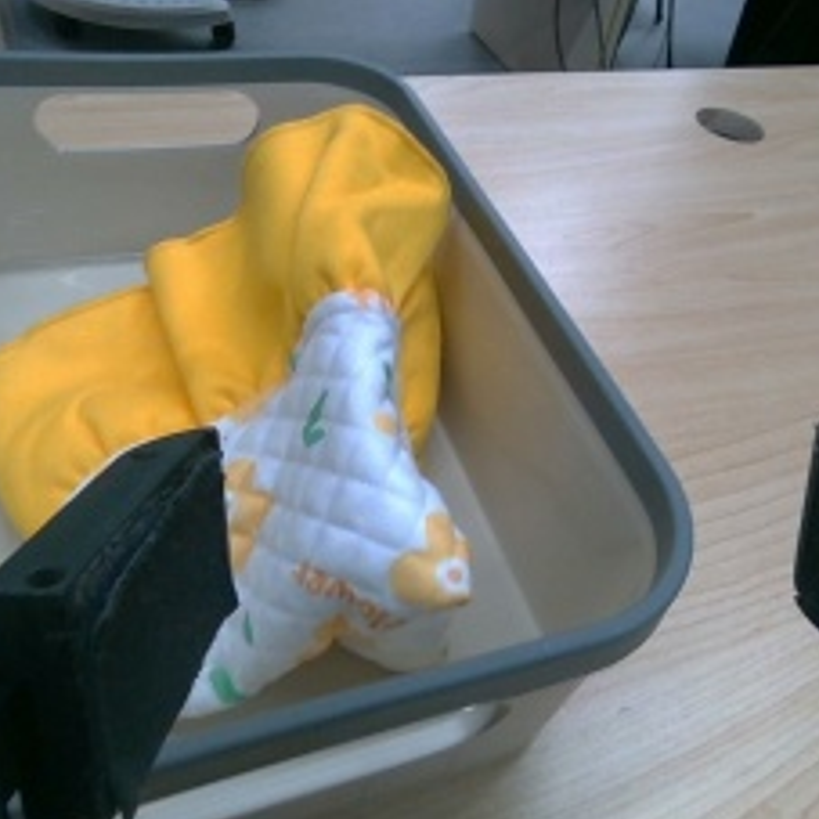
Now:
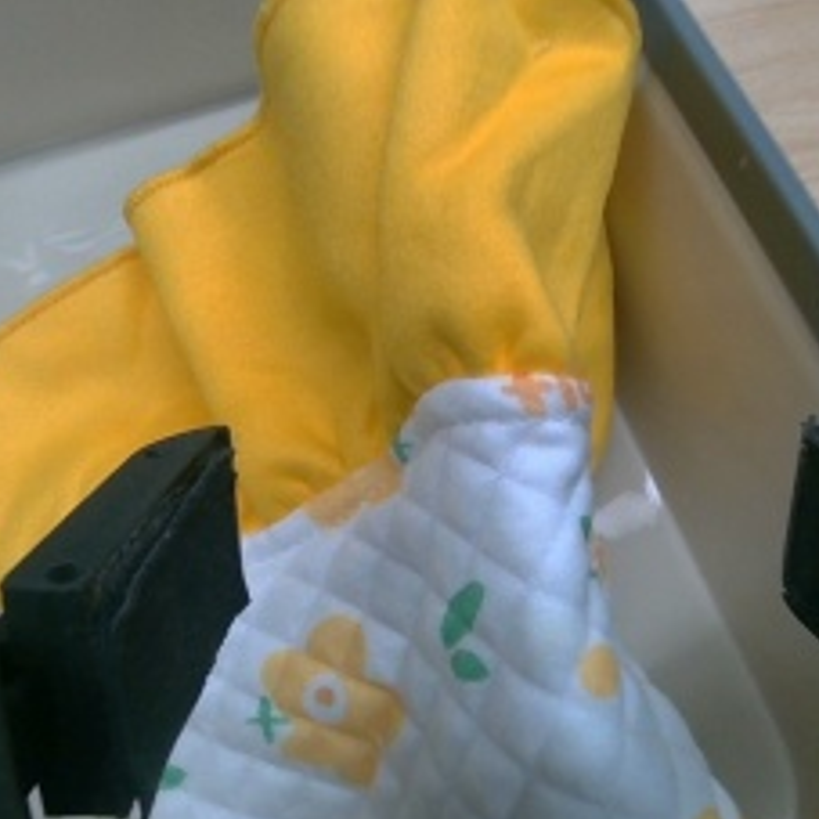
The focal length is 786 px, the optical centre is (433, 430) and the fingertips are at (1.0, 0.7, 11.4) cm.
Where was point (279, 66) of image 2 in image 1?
[253, 175]
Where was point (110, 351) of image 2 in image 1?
[114, 341]
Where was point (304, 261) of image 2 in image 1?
[251, 279]
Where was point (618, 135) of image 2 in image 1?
[435, 231]
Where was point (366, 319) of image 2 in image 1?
[282, 288]
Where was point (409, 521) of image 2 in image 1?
[293, 389]
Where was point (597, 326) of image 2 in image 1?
[423, 351]
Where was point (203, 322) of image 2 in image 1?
[182, 313]
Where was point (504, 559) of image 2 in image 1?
[340, 373]
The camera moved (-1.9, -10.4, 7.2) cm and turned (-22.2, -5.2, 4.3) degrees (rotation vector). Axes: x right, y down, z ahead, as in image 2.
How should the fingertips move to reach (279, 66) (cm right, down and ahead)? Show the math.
Match in image 1: (253, 175)
Lens distortion: small
Without the rotation = (253, 175) rotated by (22.2, 5.2, -4.3) degrees = (259, -206)
Disparity in y = -206 - 66 = -272 px
Pixels from centre = -206 - 430 = -636 px
Depth = (focal length · move down - pixels from centre · move ahead) / disparity = (786 · (-10.4) - (-636) · 7.2) / (-272) = (-8174.4 - (-4579.2)) / (-272) = -3595.2 / (-272) = 13.2 cm
Right of the camera = (x - centre x) · depth / focal length = (279 - 433) · 13.2 / 786 = -2.6 cm
Down from the camera = (y - centre y) · depth / focal length = (66 - 430) · 13.2 / 786 = -6.1 cm
Offset = (right, down, depth) - fingertips = (-2.6, -6.1, 13.2) - (1.0, 0.7, 11.4) = (-3.6, -6.8, 1.8) cm
Between the fingers? no
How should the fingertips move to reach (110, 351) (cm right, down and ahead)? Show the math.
Match in image 1: (114, 341)
Lens distortion: small
Without the rotation = (114, 341) rotated by (22.2, 5.2, -4.3) degrees = (143, 36)
Disparity in y = 36 - 351 = -315 px
Pixels from centre = 36 - 430 = -394 px
Depth = (focal length · move down - pixels from centre · move ahead) / disparity = (786 · (-10.4) - (-394) · 7.2) / (-315) = (-8174.4 - (-2836.8)) / (-315) = -5337.6 / (-315) = 16.9 cm
Right of the camera = (x - centre x) · depth / focal length = (110 - 433) · 16.9 / 786 = -6.9 cm
Down from the camera = (y - centre y) · depth / focal length = (351 - 430) · 16.9 / 786 = -1.7 cm
Offset = (right, down, depth) - fingertips = (-6.9, -1.7, 16.9) - (1.0, 0.7, 11.4) = (-7.9, -2.4, 5.5) cm
Between the fingers? no
